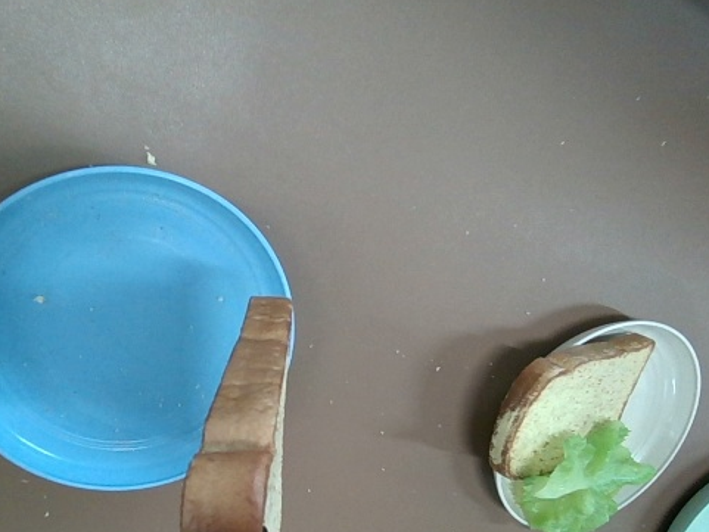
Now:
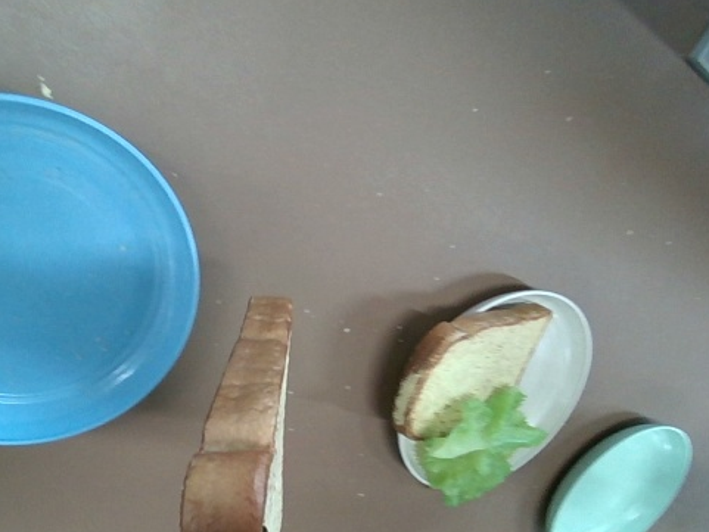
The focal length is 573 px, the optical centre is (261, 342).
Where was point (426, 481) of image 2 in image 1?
[526, 521]
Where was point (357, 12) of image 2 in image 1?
[440, 61]
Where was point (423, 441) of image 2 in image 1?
[522, 480]
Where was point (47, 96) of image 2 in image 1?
[152, 164]
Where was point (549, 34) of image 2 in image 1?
[638, 62]
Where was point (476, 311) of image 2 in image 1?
[573, 345]
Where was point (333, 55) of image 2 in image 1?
[418, 103]
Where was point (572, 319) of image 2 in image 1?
[677, 348]
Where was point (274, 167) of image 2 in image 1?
[363, 213]
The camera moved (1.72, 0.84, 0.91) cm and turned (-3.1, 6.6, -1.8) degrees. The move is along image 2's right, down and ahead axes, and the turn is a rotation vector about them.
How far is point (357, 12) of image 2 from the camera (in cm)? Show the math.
In image 1: (440, 61)
Lens distortion: small
With the camera's turn undone = (440, 61) rotated by (3.1, -6.6, 1.8) degrees = (383, 35)
Parallax in x = 383 - 357 = 26 px
Pixels from centre = 383 - 261 = 122 px
Depth = (focal length * move right - pixels from centre * move ahead) / parallax = (573 * 1.72 - 122 * 0.91) / 26 = (985.56 - 111.02) / 26 = 874.54 / 26 = 33.6 cm
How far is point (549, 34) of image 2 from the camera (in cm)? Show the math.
In image 1: (638, 62)
Lens distortion: small
With the camera's turn undone = (638, 62) rotated by (3.1, -6.6, 1.8) degrees = (567, 54)
Parallax in y = 54 - 34 = 20 px
Pixels from centre = 54 - 342 = -288 px
Depth = (focal length * move down - pixels from centre * move ahead) / parallax = (573 * 0.84 - (-288) * 0.91) / 20 = (481.32 - (-262.08)) / 20 = 743.4 / 20 = 37.2 cm
